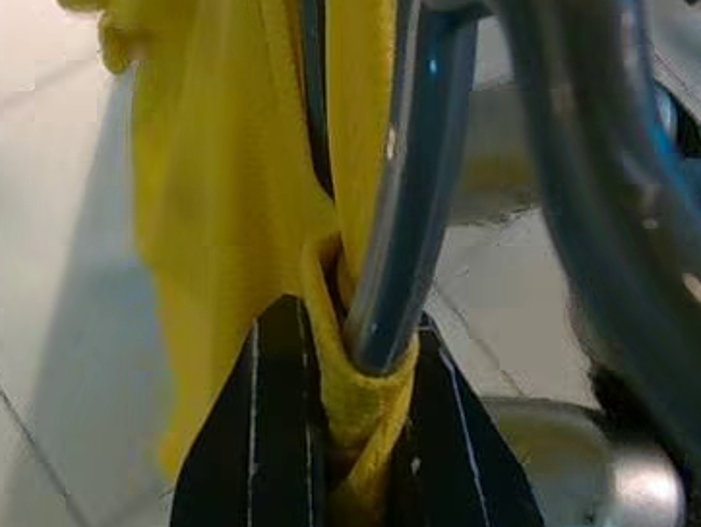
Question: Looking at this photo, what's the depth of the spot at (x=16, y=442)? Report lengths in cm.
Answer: 82

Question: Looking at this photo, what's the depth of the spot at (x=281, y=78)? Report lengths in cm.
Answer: 11

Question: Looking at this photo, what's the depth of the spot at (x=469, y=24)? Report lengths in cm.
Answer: 6

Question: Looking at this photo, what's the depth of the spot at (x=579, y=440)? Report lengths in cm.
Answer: 34

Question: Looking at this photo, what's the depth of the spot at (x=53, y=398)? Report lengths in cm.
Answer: 83

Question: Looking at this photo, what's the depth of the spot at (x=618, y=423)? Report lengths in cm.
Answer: 35

